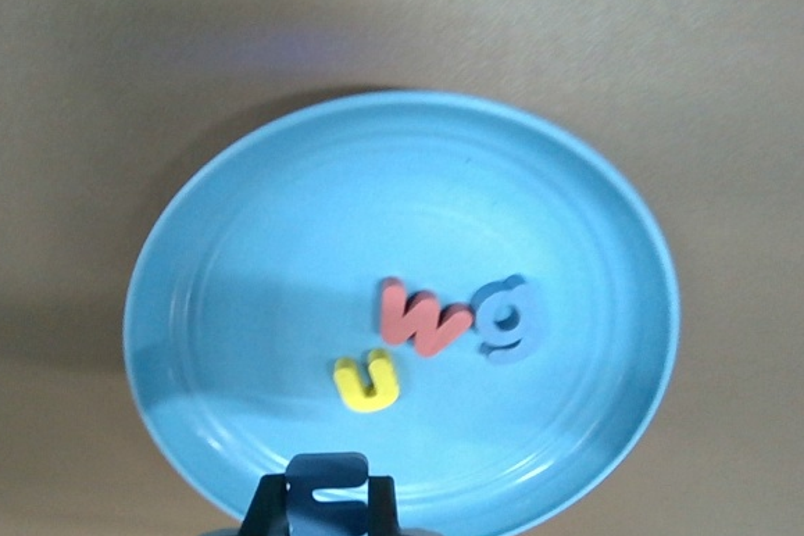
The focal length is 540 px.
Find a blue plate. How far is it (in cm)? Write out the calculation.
Pixel: (221, 249)
Edges: (132, 275), (675, 355)
Size in pixels = √((675 − 132)² + (355 − 275)²) = 549 px
True size ≈ 18.7 cm
Distance from the camera = focal length × true size / size in pixels = 540 × 18.7 / 549 = 18.4 cm
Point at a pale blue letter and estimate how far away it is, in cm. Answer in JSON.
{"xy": [328, 518], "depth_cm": 14.1}
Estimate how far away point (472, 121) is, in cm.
16.0
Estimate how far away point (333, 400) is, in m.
0.221
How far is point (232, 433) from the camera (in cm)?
22.5
